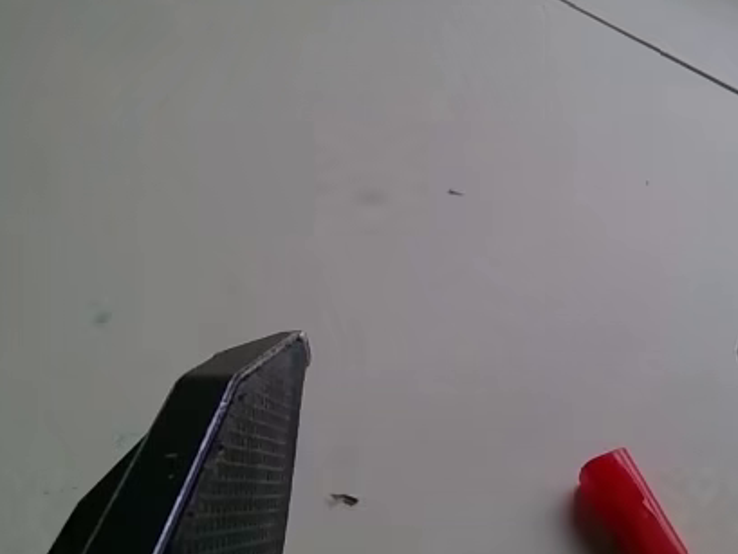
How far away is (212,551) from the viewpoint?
6.4 cm

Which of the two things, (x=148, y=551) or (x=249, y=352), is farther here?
(x=249, y=352)

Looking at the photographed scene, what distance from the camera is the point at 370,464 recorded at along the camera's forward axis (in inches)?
5.51

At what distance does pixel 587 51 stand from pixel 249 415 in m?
0.20

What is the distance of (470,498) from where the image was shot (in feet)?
0.44

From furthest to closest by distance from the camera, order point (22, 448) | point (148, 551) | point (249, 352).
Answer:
point (22, 448), point (249, 352), point (148, 551)

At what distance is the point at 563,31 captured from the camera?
24.7 cm

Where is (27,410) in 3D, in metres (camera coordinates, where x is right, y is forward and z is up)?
(-0.074, 0.159, -0.029)

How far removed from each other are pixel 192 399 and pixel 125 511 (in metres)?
0.01

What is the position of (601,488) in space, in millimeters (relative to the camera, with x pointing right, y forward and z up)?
(43, 127, -39)

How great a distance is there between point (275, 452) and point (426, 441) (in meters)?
0.06

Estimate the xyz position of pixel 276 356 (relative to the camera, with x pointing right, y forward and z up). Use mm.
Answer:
(-11, 90, -10)

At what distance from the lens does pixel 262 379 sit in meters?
0.08

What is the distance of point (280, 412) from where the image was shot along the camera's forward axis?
8.8 centimetres

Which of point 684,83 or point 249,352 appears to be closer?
point 249,352

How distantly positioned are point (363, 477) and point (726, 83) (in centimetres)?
17.3

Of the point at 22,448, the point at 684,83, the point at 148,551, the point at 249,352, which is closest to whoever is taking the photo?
the point at 148,551

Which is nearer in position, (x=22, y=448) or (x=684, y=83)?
(x=22, y=448)

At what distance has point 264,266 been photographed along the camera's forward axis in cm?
18.2

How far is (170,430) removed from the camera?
0.225 feet

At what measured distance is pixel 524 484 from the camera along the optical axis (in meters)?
0.13

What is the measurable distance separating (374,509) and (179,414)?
7.2cm
